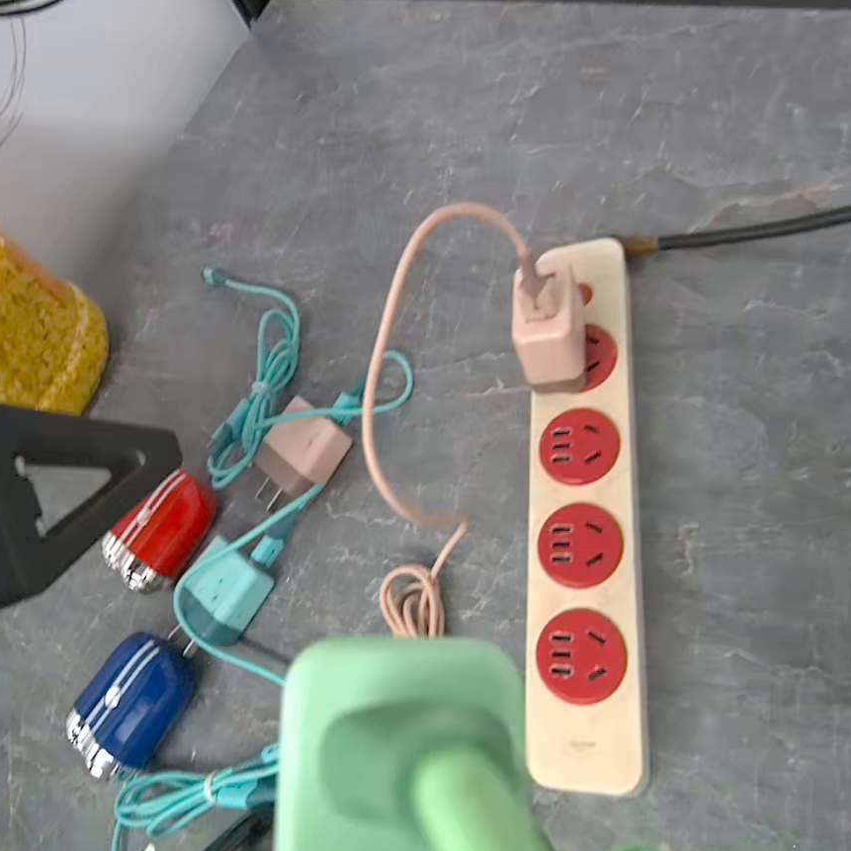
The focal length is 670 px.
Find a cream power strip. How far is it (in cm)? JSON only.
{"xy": [582, 474], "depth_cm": 30.2}
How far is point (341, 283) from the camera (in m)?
0.455
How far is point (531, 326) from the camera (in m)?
0.287
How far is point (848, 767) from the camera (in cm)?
25.0
